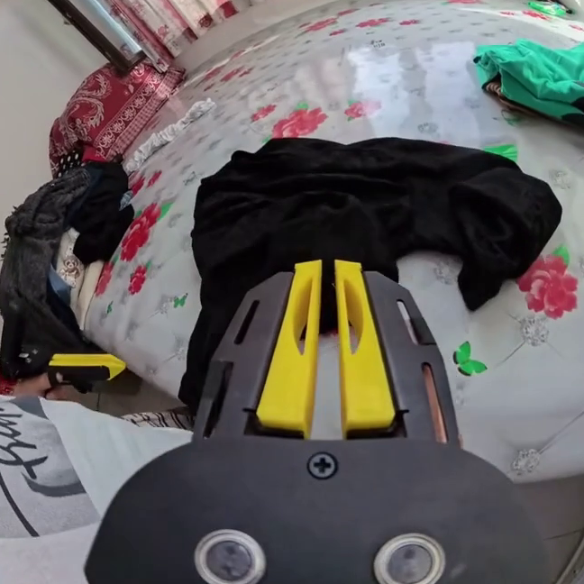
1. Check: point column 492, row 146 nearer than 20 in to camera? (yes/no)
yes
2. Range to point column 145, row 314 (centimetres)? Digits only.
47.9
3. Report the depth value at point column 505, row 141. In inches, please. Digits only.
9.9
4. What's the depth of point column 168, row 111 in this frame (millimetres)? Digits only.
1241
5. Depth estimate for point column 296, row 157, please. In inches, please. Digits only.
15.5
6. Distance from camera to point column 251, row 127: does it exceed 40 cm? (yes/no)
yes
